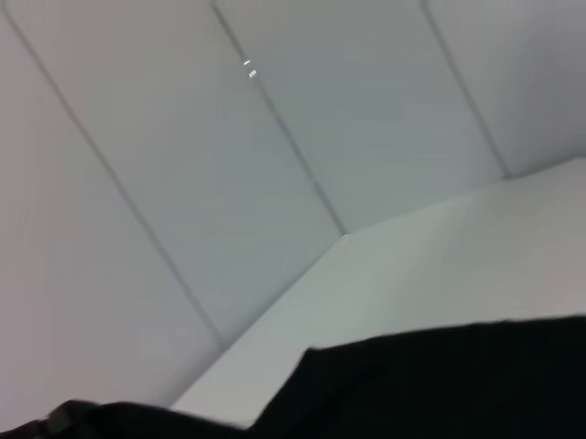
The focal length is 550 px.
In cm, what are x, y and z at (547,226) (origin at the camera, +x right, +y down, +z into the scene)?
(31.5, 0.7, 70.9)

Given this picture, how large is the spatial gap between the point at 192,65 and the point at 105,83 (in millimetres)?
170

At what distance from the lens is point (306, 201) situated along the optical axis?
1.148 metres

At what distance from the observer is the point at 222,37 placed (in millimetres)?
1063

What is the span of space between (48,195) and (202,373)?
38.7 cm

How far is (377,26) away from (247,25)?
265 millimetres

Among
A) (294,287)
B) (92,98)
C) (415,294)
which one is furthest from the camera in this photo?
(294,287)

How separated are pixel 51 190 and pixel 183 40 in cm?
36.6

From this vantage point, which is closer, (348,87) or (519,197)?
(519,197)

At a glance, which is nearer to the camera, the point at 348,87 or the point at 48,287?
the point at 48,287

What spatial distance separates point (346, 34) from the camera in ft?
3.197

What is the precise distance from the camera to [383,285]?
2.730ft

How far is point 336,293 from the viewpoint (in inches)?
35.98

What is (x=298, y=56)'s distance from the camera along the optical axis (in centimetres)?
104.5

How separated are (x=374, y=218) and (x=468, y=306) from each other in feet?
1.674

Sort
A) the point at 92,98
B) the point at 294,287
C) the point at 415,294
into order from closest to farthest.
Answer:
the point at 415,294
the point at 92,98
the point at 294,287

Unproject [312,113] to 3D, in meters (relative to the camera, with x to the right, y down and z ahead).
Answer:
(0.027, -0.212, 1.091)

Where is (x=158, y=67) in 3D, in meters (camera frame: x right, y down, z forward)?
(-0.245, -0.271, 0.979)

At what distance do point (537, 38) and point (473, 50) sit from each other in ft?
0.312

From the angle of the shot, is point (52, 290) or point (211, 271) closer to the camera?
point (52, 290)

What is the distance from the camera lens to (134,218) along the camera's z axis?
921mm

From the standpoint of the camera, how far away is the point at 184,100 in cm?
100.2

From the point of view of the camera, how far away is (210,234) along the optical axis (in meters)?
1.005
